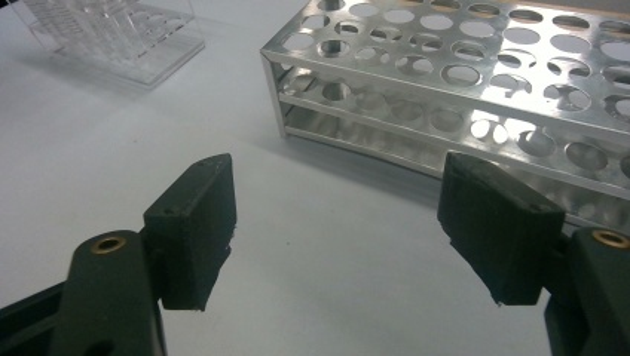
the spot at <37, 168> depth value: 0.244 meters
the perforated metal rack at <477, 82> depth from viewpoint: 0.155 meters
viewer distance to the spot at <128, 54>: 0.275 meters
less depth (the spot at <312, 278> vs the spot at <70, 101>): The spot at <312, 278>
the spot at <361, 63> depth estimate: 0.172 meters
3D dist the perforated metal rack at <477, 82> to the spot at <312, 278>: 0.131 meters
